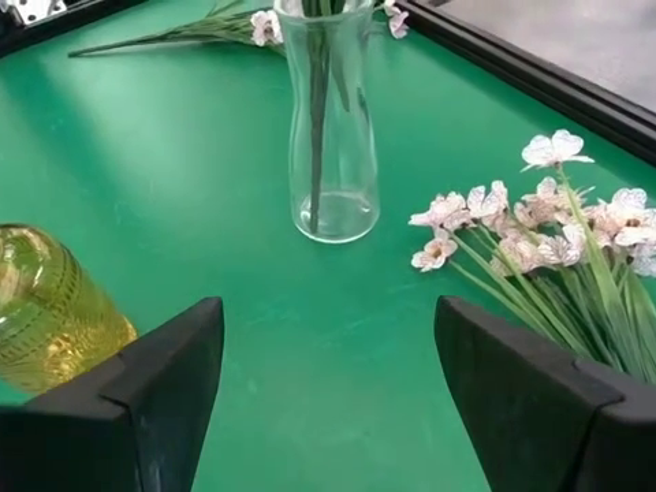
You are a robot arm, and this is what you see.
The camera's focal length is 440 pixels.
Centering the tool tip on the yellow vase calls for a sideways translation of 13.1 cm left.
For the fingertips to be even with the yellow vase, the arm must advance 6.7 cm.
